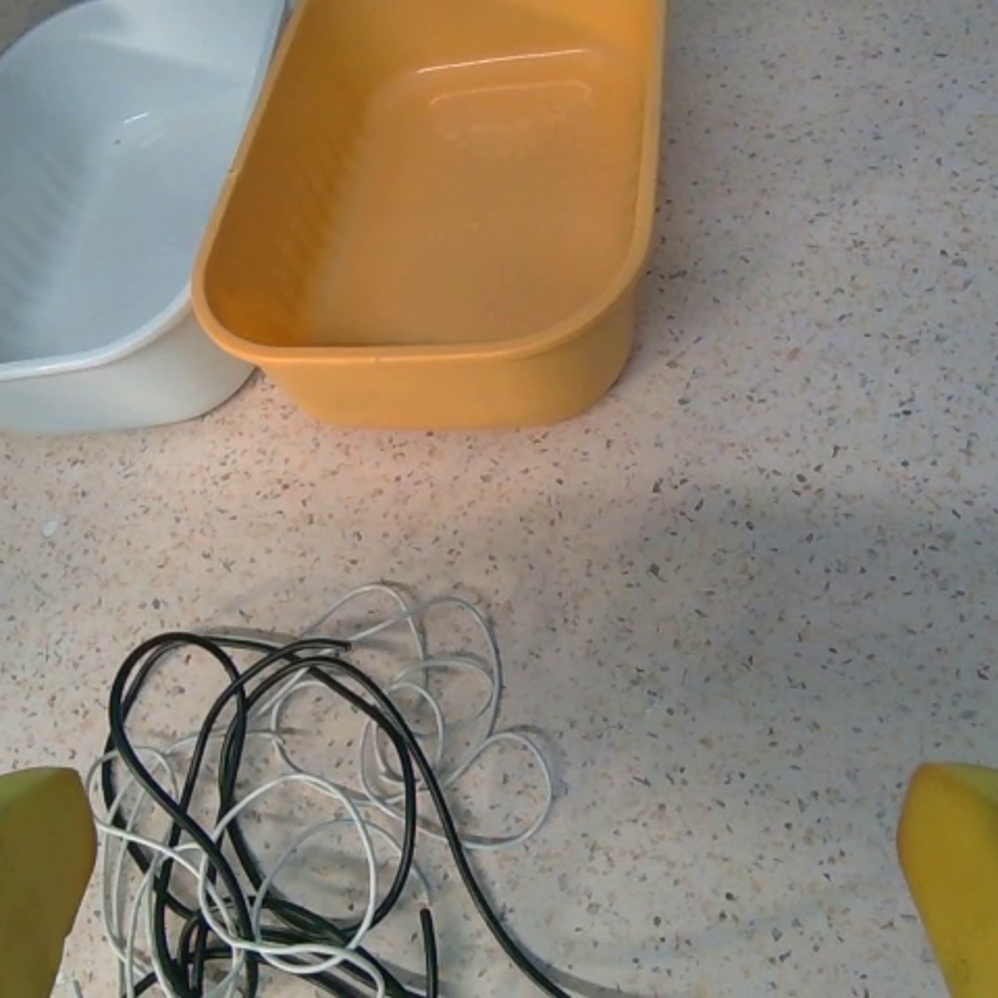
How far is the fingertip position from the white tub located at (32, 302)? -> approximately 41.3 cm
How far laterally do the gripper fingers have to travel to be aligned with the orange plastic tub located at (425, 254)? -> left: 2.8 cm
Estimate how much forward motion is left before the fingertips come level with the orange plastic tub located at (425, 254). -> approximately 30.5 cm
